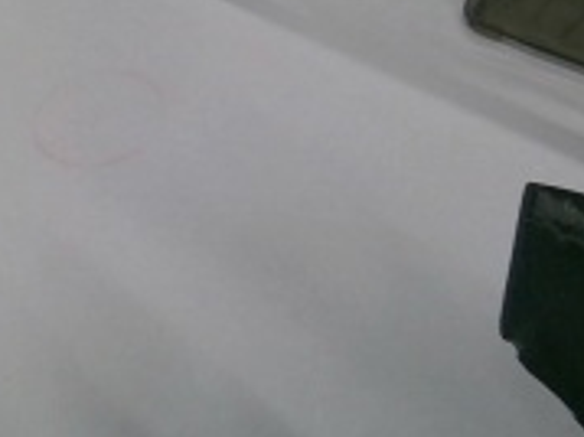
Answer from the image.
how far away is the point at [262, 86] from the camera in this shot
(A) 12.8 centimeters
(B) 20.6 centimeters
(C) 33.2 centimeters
(B)
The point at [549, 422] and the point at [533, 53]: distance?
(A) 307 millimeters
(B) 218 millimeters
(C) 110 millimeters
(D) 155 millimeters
(C)
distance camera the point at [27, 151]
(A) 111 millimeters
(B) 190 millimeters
(B)
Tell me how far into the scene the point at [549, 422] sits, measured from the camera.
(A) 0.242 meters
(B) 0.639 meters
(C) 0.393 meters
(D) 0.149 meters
(D)
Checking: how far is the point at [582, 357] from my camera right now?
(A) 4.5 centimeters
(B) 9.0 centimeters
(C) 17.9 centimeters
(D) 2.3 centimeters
(B)
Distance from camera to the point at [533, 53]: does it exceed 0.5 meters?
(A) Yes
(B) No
(B)
